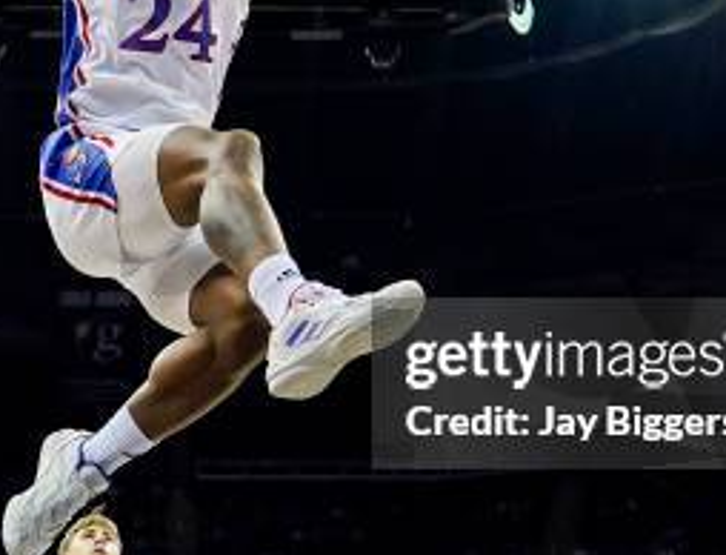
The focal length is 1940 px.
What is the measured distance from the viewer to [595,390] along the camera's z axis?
31.7 metres

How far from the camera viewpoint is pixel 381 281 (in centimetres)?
3375

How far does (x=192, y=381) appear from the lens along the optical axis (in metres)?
5.37

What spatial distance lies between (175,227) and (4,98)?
2462 centimetres

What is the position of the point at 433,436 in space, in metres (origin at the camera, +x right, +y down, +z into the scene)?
(1.22, 2.78, 34.55)

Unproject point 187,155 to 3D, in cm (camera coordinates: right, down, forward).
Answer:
(-45, -31, 499)

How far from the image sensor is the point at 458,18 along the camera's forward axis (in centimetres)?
1580

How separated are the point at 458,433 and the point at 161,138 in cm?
2918

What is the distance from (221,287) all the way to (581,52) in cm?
1481

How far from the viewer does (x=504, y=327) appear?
104ft

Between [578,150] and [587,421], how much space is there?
4501mm

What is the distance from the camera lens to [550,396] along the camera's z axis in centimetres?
3190

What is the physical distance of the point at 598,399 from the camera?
31904 mm

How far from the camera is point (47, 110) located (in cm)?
2913

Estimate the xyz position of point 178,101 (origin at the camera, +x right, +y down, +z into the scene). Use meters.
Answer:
(-0.52, -0.49, 5.42)

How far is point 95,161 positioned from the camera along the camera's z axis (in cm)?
522
